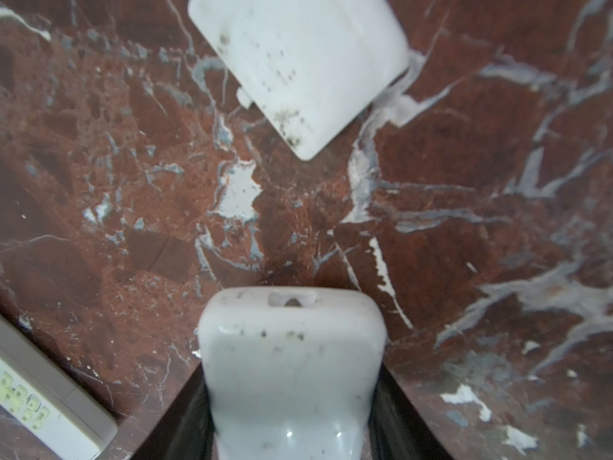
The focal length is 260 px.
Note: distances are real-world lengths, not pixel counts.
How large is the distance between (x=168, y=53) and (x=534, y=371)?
141 mm

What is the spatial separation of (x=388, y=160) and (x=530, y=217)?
3.7 cm

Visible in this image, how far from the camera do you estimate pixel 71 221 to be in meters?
0.108

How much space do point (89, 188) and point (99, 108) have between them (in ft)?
0.102

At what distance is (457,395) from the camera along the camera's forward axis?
0.300 feet

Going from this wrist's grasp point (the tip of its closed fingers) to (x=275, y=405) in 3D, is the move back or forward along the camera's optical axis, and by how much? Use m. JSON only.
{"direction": "back", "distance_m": 0.018}

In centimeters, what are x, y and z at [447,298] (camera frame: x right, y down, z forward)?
(4.2, 1.9, 8.0)

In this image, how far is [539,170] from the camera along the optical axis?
0.209ft

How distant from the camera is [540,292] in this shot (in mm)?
73

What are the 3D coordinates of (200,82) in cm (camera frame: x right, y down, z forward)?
(-3.1, -4.0, 7.4)

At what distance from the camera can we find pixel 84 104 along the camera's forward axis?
8.6 centimetres

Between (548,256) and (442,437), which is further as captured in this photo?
(442,437)

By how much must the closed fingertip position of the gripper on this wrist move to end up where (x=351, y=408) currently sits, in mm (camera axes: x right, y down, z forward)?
(18, -2, -18)

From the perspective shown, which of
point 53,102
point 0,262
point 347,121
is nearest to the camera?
point 347,121

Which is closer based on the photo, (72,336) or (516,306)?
(516,306)

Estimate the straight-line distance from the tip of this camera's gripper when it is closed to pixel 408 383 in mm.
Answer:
42

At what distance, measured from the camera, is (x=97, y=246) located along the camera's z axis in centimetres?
10.9

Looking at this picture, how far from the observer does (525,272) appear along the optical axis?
0.072m

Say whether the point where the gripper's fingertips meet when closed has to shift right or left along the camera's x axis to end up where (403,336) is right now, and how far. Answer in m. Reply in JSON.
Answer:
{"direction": "right", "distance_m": 0.037}

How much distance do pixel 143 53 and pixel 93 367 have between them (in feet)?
0.537

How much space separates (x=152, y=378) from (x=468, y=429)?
0.482 ft

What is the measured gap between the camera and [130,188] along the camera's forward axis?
0.308ft

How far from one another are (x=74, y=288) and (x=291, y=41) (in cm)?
14.7

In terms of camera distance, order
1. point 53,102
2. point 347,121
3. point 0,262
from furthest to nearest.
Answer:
point 0,262, point 53,102, point 347,121

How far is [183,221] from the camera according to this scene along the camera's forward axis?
3.68 inches

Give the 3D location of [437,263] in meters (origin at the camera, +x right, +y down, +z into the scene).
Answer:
(0.038, 0.009, 0.077)
